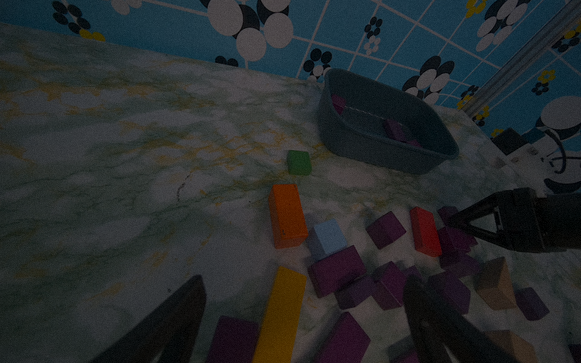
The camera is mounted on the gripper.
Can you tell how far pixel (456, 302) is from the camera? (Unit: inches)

8.6 inches

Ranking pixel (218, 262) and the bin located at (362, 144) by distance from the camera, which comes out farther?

the bin located at (362, 144)

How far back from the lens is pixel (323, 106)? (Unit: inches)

12.8 inches

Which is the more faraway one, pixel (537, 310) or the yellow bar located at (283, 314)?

pixel (537, 310)

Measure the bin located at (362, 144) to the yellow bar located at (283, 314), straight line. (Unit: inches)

8.9 inches

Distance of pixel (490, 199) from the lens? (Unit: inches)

10.5 inches

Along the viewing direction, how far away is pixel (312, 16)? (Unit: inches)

14.7 inches

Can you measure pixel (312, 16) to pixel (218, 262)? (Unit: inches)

15.9 inches

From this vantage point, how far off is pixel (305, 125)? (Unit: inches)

14.0 inches

